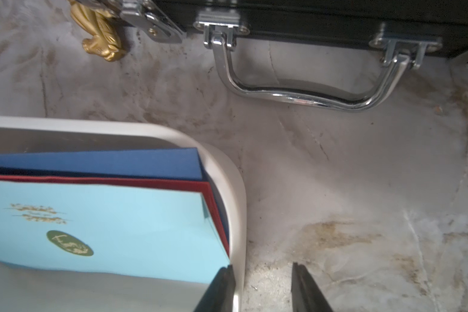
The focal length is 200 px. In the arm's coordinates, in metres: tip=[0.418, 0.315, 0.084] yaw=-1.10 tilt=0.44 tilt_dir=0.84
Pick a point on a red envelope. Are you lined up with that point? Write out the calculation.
Red envelope: pixel (188, 186)
Going straight down, the gripper lands at: (278, 224)
Offset right in the image ≈ -0.033 m
Offset up in the image ≈ 0.039 m
Image right, in the arm's axes = (cos(yaw), sin(yaw)) = (cos(-1.10), sin(-1.10)) = (0.454, -0.891)
Image up, in the arm's axes = (-sin(yaw), cos(yaw)) = (0.891, 0.454)
Move = offset right · image right + offset up · image up = -0.033 · (0.454, -0.891) + 0.039 · (0.891, 0.454) = (0.020, 0.047) m
Goal = tip + move = (0.418, 0.315) + (0.020, 0.047) = (0.438, 0.362) m
Distance to move = √(0.020² + 0.047²) = 0.051 m
Lined up (within 0.02 m)? 0.051 ≥ 0.02, so no
